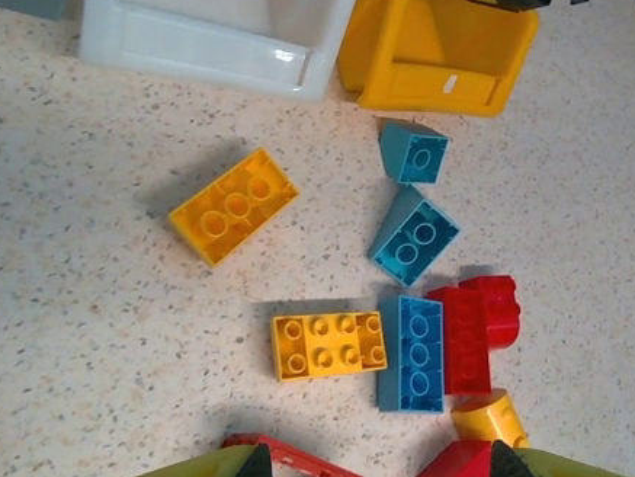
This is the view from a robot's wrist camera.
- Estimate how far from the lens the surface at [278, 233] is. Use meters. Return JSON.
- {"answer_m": 0.313}
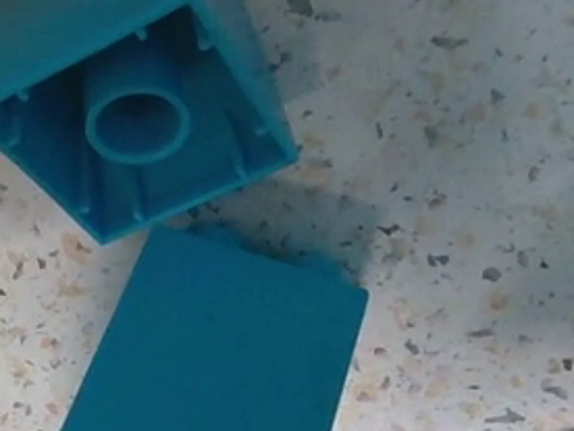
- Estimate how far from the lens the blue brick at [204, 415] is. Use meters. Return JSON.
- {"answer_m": 0.100}
